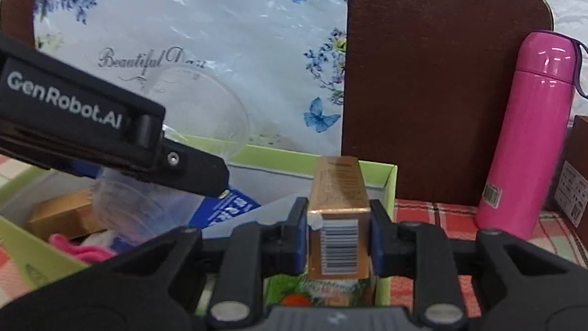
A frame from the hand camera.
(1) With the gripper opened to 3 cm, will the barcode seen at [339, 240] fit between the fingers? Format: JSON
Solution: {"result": true}
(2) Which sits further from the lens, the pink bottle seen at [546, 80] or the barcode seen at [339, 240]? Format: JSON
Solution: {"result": "pink bottle"}
